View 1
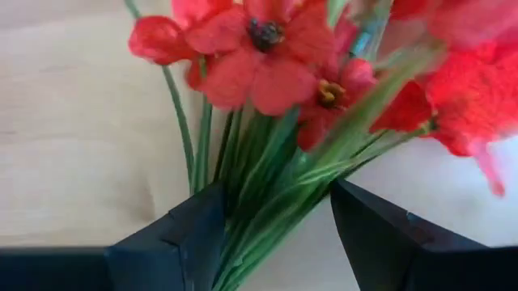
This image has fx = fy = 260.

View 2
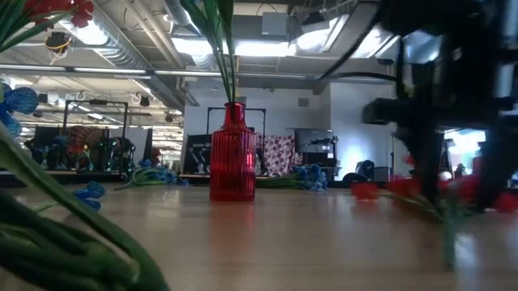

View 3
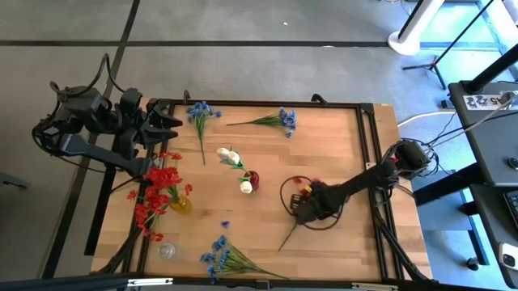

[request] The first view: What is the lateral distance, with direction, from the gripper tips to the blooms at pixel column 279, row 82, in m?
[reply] Left: 0.003 m.
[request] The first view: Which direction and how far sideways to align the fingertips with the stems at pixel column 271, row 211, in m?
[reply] Left: 0.005 m.
